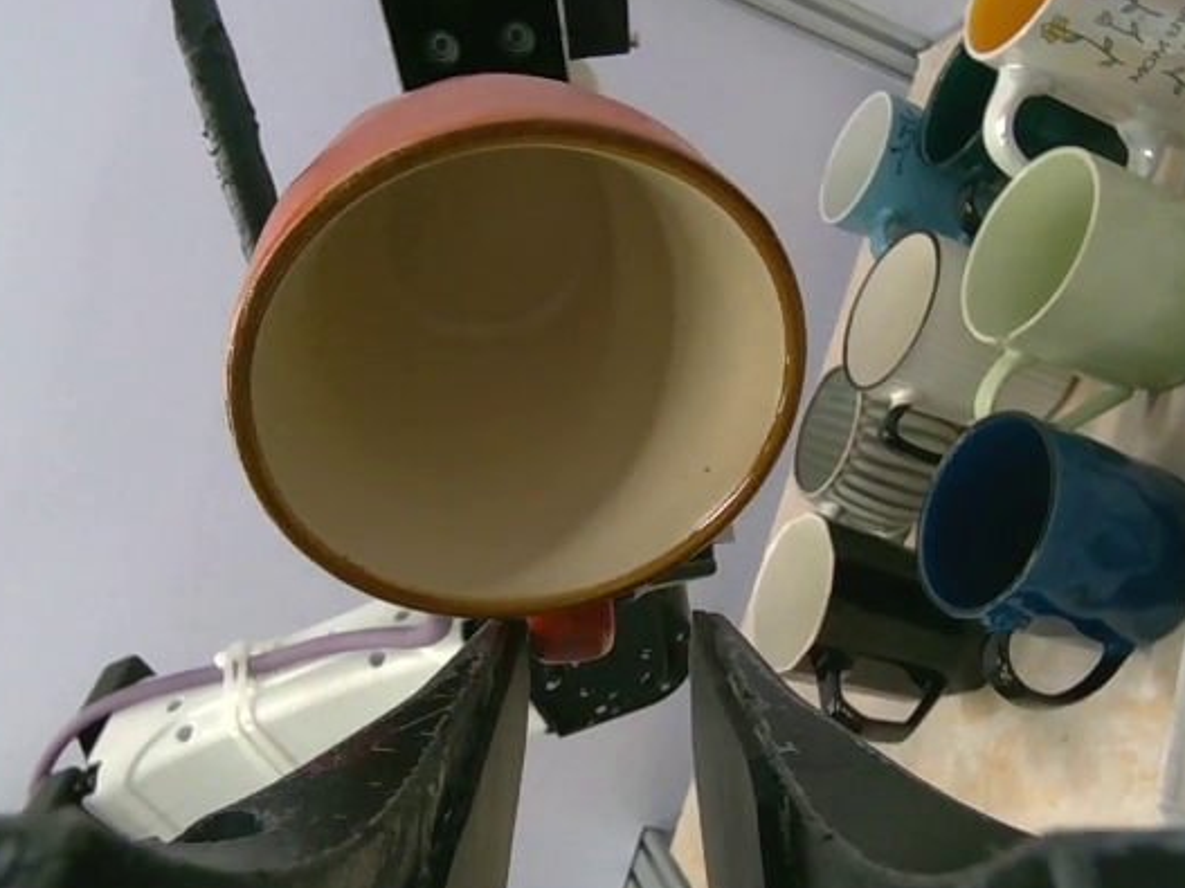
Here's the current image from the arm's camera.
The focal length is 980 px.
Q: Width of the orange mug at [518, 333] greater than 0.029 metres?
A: Yes.
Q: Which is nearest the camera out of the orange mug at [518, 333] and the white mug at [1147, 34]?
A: The orange mug.
